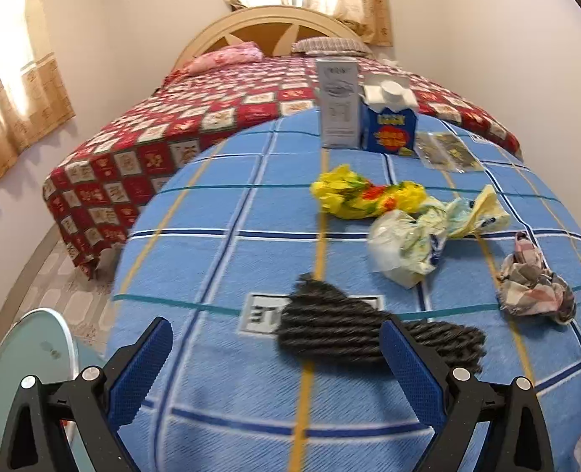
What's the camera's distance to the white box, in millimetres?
roughly 316 mm
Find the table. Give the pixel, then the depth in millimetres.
[208, 274], 197 mm
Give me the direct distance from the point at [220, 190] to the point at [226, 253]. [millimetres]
roughly 100 mm
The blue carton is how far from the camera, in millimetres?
roughly 311 mm
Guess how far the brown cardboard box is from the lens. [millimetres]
I can't tell, because I don't see any brown cardboard box.
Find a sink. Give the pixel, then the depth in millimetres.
I can't tell, because I don't see any sink.
